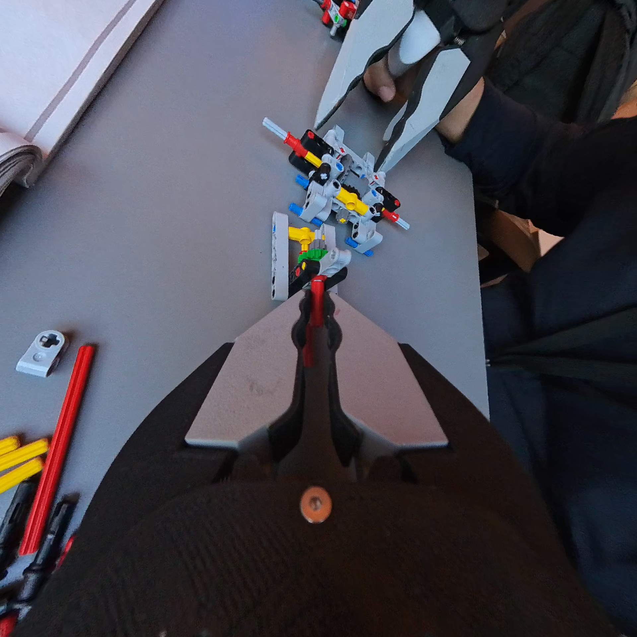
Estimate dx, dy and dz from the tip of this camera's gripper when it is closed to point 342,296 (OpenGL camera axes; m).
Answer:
(0.017, 0.000, -0.031)

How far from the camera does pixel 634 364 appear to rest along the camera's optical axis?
0.21 metres

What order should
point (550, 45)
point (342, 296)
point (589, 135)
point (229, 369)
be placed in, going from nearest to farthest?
point (229, 369) < point (342, 296) < point (589, 135) < point (550, 45)

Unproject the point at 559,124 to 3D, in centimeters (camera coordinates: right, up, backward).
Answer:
(30.2, 24.3, -33.5)

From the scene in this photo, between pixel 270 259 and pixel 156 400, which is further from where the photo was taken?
pixel 270 259

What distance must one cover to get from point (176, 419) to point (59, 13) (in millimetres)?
199

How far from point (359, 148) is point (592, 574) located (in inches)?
15.32

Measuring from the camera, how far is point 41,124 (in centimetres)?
11.1

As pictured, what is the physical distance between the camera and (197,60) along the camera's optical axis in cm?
16.9

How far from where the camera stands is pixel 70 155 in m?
0.12

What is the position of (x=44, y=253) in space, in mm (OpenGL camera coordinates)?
(-106, 25, -104)

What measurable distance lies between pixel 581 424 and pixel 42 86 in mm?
405

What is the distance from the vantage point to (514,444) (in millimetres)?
260

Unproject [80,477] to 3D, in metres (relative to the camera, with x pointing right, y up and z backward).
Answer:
(-0.083, -0.055, -0.093)

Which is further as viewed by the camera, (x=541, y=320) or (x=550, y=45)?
(x=550, y=45)

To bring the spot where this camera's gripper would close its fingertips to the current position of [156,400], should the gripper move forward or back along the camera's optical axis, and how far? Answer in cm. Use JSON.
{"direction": "back", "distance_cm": 4.2}

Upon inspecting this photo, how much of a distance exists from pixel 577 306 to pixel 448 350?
138 millimetres

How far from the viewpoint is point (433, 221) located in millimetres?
281

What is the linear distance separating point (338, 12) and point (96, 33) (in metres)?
0.23

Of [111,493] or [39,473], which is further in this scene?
[39,473]

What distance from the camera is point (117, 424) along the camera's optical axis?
0.335ft

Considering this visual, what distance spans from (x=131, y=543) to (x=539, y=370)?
0.32 metres

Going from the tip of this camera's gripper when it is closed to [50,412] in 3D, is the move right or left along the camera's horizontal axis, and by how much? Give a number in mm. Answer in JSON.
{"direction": "left", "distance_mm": 93}

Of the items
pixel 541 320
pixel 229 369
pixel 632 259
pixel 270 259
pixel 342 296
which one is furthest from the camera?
pixel 541 320

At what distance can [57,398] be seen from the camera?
3.74 inches

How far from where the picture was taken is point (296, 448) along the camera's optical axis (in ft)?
0.45

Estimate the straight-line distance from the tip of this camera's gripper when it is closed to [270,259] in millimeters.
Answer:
36
